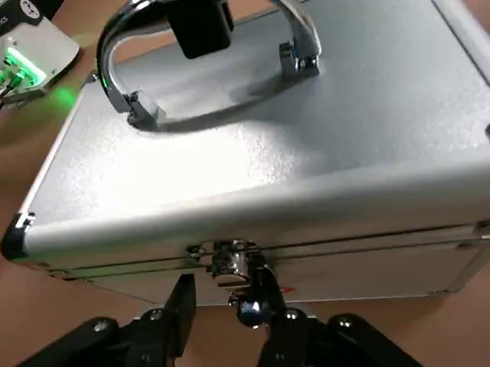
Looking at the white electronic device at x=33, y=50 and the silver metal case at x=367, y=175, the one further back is the white electronic device.
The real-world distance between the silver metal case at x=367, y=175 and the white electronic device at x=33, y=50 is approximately 77.6cm.
